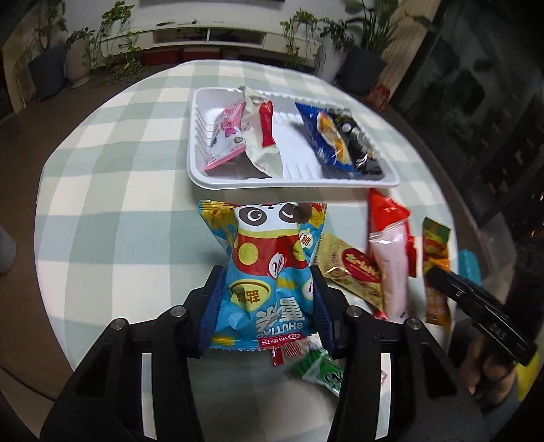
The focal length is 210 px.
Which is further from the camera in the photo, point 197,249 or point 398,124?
point 398,124

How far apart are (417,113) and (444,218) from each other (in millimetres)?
2632

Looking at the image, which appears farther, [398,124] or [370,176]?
[398,124]

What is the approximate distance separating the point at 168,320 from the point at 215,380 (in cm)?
9.5

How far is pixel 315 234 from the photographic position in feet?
0.382

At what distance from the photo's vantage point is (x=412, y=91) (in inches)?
71.77

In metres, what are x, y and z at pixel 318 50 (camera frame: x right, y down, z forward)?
(0.509, -1.619, 1.514)

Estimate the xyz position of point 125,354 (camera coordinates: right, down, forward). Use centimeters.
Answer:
(-5.0, 4.8, 4.9)

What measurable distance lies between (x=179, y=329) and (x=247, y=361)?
94 millimetres

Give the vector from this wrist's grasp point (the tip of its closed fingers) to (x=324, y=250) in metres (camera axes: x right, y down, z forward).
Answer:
(0.054, -0.004, 0.056)

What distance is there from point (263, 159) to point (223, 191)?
0.166 feet

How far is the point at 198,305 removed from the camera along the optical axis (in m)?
0.080

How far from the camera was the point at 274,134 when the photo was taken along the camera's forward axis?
0.277 m

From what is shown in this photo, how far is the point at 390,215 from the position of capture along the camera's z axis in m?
0.216

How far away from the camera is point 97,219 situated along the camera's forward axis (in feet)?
0.509

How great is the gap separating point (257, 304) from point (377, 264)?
0.434ft

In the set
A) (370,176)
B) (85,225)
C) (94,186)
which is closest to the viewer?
(85,225)

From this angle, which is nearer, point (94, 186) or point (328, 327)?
point (328, 327)

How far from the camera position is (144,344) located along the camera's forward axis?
6.0cm

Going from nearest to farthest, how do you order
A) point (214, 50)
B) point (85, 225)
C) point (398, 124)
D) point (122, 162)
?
point (85, 225) < point (122, 162) < point (214, 50) < point (398, 124)

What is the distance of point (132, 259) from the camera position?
0.489ft

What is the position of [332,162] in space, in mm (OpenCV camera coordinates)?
(82, -67, 244)

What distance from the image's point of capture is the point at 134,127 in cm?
22.9

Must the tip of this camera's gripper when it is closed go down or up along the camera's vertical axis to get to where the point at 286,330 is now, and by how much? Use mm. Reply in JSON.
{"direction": "down", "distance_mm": 22}

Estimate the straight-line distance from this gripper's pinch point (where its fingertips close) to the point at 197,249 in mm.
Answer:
71

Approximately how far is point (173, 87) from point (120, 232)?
0.295m

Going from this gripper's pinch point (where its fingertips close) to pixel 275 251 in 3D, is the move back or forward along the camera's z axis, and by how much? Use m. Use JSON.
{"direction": "back", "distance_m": 0.031}
